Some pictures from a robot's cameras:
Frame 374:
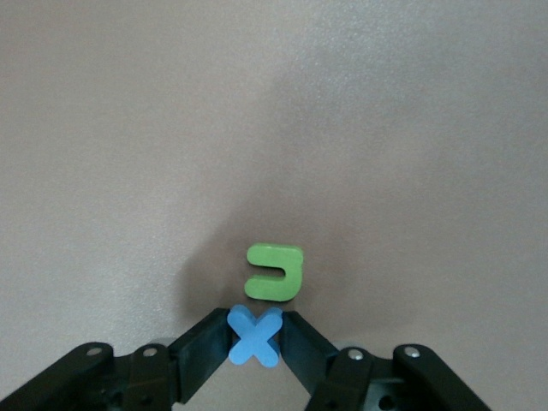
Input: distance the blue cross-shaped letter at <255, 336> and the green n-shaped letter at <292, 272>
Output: 3 cm
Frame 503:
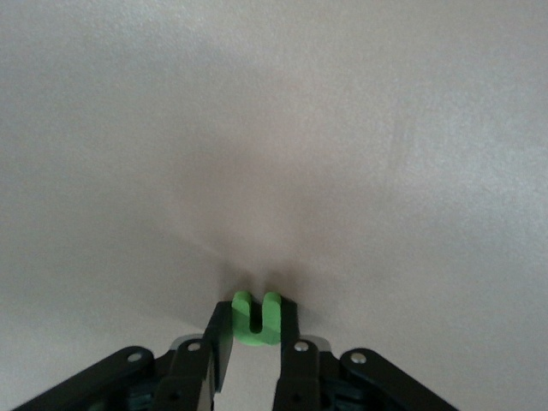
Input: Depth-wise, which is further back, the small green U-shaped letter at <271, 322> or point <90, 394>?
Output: the small green U-shaped letter at <271, 322>
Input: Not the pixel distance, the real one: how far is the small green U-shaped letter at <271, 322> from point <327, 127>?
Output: 9 cm
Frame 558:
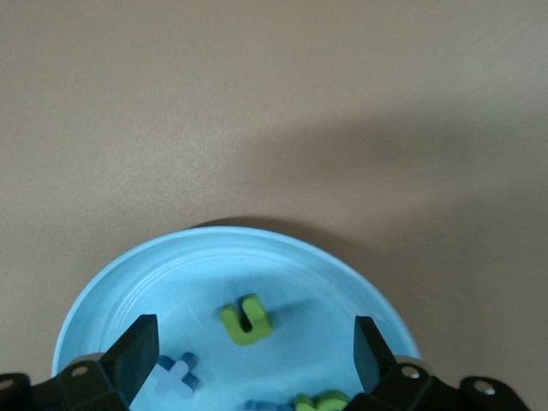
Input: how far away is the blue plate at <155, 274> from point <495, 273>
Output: 19 cm
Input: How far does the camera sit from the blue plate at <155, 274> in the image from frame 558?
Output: 19 cm
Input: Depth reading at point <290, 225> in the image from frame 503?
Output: 15 cm
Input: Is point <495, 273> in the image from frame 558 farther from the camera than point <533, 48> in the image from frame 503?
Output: yes
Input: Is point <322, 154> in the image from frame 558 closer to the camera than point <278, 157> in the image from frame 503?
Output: no
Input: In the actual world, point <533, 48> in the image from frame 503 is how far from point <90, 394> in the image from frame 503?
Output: 19 cm
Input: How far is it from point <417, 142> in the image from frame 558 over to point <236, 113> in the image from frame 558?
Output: 10 cm
